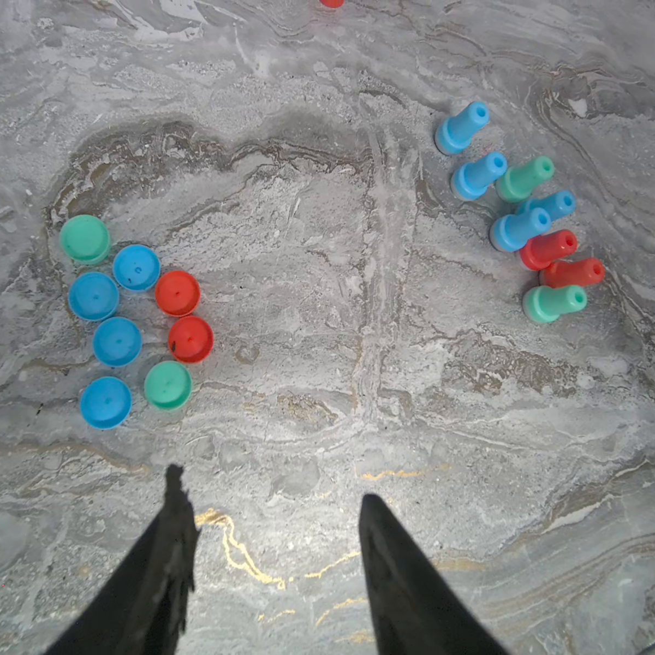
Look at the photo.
the small red cap near column 177, row 292 left-right relation to gripper ... left
Cam-frame fingertip up/down to face the green cap near column 85, row 235 ... up
the green cap near column 85, row 235 approach depth from the jaw tips (centimeters) ... 14.6
camera-to-blue cap near column 107, row 397 distance (centimeters) ... 20.3
sideways move to the green cap near column 85, row 235 (centimeters; positive means right) ... -11.0
